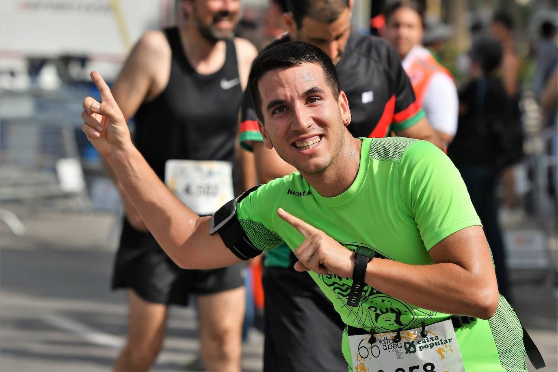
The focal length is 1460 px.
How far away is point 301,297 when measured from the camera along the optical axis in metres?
5.65

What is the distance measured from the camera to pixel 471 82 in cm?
1135

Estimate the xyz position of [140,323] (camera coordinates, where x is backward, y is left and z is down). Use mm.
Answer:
(-7049, 669, 665)

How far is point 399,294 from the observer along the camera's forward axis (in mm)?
3760

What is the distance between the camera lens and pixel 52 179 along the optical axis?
60.3ft

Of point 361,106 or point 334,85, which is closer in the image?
point 334,85

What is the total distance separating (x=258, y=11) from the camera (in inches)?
728

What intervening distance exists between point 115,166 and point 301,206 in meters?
0.63

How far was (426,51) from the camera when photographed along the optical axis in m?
8.89

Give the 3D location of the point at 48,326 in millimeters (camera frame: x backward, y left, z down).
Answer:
(-10881, 1717, 1048)

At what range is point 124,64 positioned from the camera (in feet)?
24.2

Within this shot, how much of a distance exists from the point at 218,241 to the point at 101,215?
15612 mm

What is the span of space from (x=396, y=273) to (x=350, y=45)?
7.74 feet

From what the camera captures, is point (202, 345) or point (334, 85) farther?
point (202, 345)

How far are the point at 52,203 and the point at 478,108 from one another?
29.3 ft

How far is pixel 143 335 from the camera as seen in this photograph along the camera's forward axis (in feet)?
22.9

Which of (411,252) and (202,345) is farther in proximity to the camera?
(202,345)

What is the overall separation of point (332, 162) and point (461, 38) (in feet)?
168

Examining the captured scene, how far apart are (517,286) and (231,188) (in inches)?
223

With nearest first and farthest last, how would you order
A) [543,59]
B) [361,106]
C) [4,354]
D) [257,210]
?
[257,210] < [361,106] < [4,354] < [543,59]

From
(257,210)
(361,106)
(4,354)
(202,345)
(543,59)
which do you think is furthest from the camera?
(543,59)

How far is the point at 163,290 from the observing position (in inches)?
282

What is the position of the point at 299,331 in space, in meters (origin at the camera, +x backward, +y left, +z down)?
(-5.55, -0.08, 0.55)
